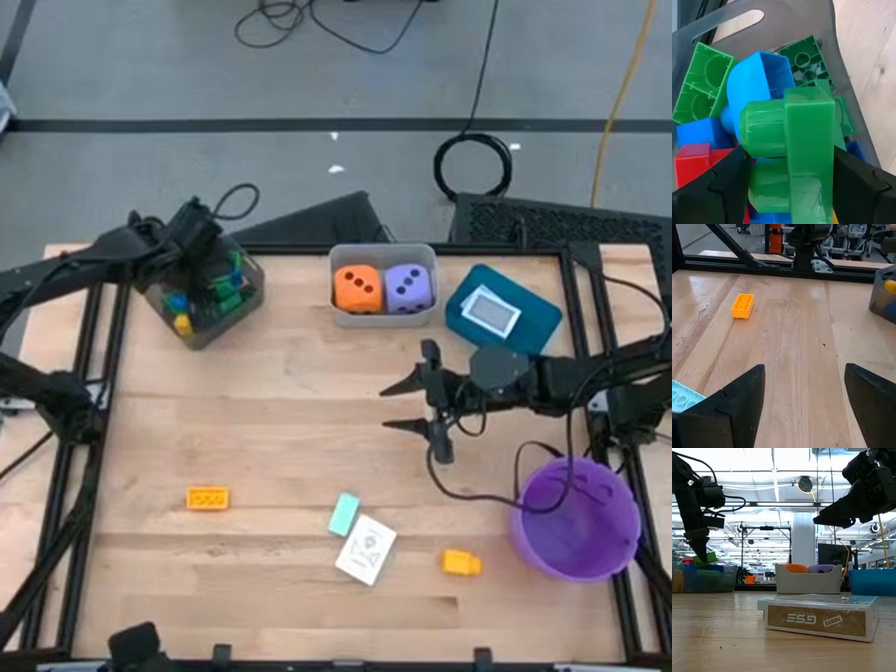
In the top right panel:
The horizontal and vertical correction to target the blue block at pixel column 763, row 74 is 0.4 in to the left and 1.5 in up.
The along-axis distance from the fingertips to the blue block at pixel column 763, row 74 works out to 0.9 in.
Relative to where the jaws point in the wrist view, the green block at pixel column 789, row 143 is 0.7 in up.
